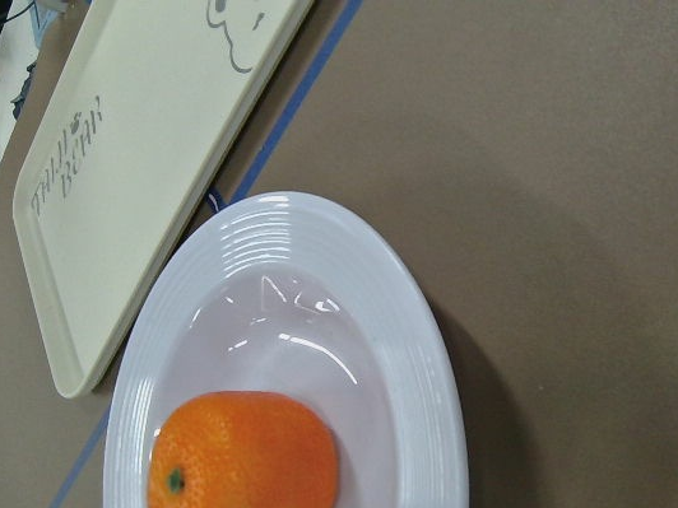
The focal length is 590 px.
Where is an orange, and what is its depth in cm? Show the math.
Pixel: (244, 471)
Edges: (148, 481), (337, 481)
Apparent span = 337 - 148 = 189 px
True span: about 6.8 cm
Distance = focal length * true span / apparent span = 590 * 6.8 / 189 = 21.2 cm
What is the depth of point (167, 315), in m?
0.285
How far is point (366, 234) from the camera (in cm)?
20.0
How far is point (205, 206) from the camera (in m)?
0.340
